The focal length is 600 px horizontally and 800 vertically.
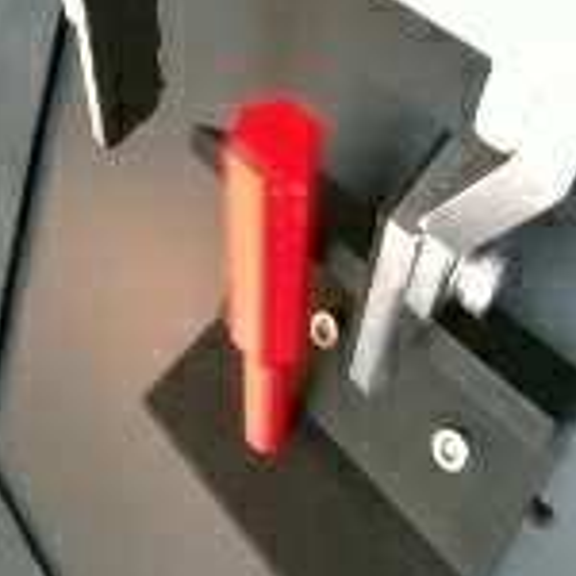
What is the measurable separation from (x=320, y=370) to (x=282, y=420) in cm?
2.2

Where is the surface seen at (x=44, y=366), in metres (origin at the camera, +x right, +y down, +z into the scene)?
(-0.140, 0.034, 0.329)

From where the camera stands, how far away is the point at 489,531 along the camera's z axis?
7.25 inches

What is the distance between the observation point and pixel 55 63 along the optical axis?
313 mm

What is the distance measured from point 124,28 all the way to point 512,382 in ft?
0.369

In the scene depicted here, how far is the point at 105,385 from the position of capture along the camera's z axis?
0.297m

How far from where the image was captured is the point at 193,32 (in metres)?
0.256

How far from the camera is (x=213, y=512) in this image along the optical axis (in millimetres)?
257

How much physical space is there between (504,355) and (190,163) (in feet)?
0.494

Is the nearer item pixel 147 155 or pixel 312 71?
pixel 312 71

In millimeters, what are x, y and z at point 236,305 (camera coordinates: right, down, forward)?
(-15, 4, 166)

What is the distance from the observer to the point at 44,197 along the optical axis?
0.323 m

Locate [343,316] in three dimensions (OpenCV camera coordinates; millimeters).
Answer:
(18, 8, 209)

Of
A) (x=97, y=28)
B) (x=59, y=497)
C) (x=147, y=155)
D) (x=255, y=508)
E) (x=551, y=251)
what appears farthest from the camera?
(x=59, y=497)

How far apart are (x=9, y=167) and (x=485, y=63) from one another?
245 mm

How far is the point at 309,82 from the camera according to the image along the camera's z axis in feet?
0.737

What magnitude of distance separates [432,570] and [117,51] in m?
0.147

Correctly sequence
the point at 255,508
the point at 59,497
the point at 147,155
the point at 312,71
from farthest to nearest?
the point at 59,497 → the point at 147,155 → the point at 312,71 → the point at 255,508

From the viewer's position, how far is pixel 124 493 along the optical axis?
291 millimetres

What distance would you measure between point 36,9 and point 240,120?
0.682 ft

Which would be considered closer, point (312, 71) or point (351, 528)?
point (351, 528)

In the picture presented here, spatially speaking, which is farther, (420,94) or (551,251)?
(420,94)

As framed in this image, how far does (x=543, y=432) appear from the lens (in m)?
0.136
